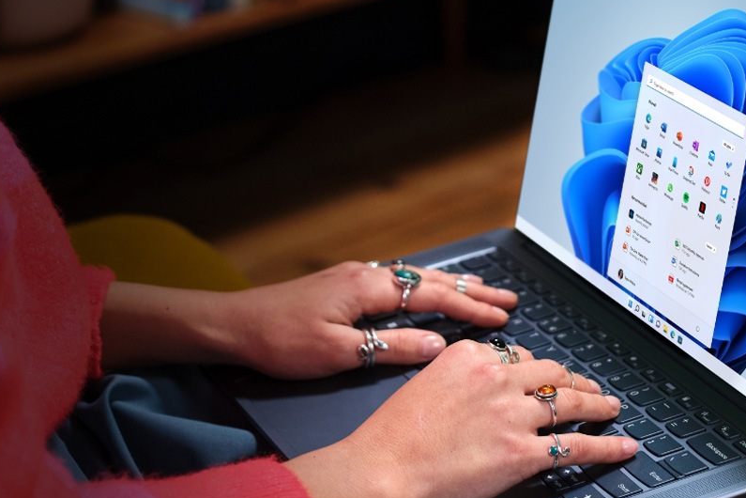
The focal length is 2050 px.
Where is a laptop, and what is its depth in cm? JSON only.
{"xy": [664, 244], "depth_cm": 120.1}
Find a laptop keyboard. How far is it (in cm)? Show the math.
Pixel: (616, 374)
Edge pixels: (447, 266), (703, 472)
Size in the image = sqrt((703 - 447)^2 + (472 - 266)^2) = 329 px
Actual size ≈ 18.8 cm
Depth = focal length * actual size / size in the image = 2050 * 18.8 / 329 = 117.1 cm
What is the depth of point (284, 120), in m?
2.874
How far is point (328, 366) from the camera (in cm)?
122.9
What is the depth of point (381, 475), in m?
1.078
